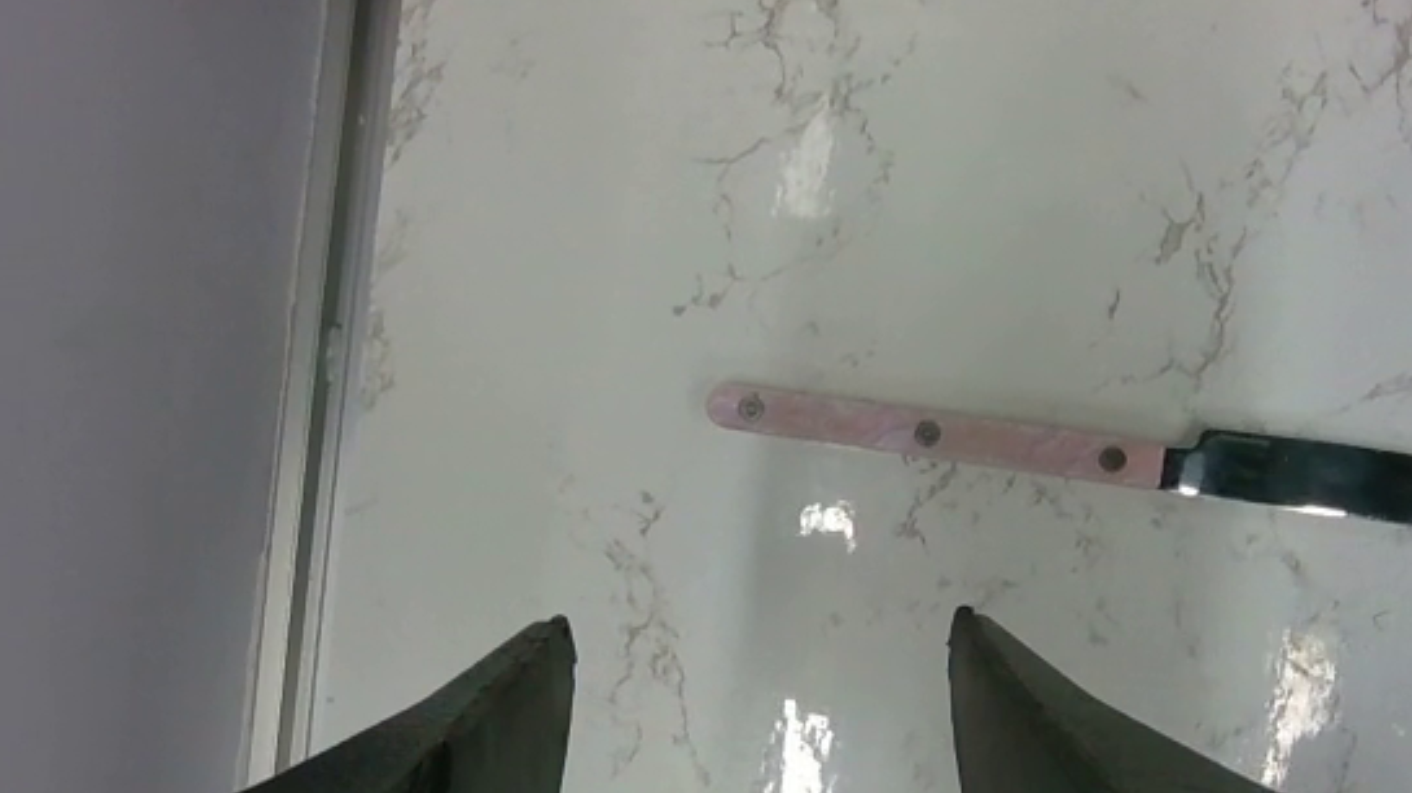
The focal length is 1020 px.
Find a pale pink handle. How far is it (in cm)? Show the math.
Position in the image: (825, 421)
Endpoints: (708, 403), (1162, 468)
Size in pixels = √((1162 − 708)² + (468 − 403)²) = 459 px
Actual size ≈ 11.6 cm
Distance = focal length × actual size ÷ size in pixels = 1020 × 11.6 ÷ 459 = 25.8 cm
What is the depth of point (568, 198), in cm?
27.9
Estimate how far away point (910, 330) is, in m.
0.27
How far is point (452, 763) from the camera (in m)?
0.09
